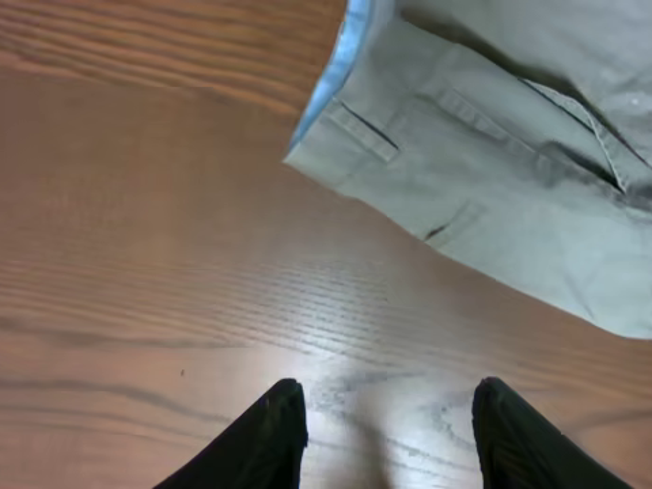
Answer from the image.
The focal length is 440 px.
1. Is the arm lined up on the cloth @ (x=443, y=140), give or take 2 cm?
no
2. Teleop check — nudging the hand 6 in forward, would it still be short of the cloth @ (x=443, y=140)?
yes
